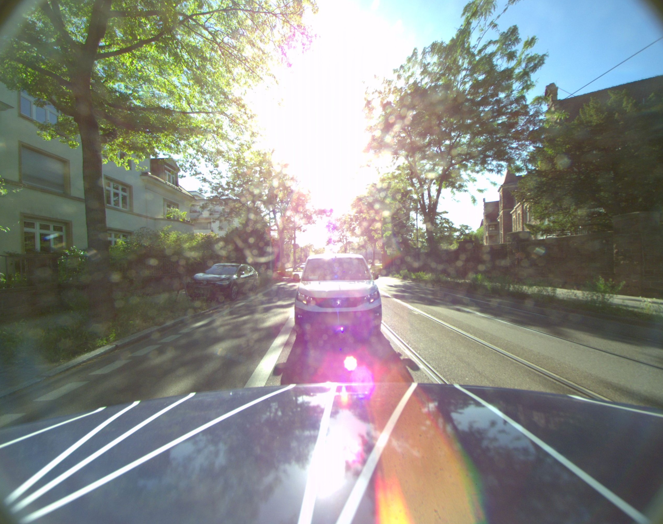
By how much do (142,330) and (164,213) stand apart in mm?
18283

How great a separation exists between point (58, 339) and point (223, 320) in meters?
3.38

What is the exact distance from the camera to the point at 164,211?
20.3m

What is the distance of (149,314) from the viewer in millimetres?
6583

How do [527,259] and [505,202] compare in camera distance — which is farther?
[505,202]

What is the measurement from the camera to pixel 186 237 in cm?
2093

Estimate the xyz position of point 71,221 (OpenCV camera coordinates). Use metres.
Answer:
(-13.66, -2.12, 12.69)

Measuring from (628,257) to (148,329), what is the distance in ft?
48.5

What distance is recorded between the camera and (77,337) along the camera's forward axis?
4983 mm

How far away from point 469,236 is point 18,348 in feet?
291

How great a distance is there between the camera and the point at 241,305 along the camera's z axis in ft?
32.4

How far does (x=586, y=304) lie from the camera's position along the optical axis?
604 cm

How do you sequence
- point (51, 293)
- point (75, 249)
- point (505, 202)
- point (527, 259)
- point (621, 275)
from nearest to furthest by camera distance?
point (51, 293)
point (621, 275)
point (527, 259)
point (75, 249)
point (505, 202)

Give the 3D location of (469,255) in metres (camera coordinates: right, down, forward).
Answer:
(9.90, -0.49, 16.84)

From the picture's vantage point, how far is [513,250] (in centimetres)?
1281

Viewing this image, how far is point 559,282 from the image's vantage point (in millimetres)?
10285

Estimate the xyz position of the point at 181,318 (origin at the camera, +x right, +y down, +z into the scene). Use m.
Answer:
(-4.54, 1.70, 7.24)

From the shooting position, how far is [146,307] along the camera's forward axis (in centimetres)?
736

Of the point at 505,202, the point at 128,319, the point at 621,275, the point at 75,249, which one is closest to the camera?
the point at 128,319

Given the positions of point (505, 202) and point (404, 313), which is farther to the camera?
point (505, 202)

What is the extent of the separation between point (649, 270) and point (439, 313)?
692cm

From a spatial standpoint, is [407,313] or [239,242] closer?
[407,313]

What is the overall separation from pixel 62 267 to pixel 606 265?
61.5 feet
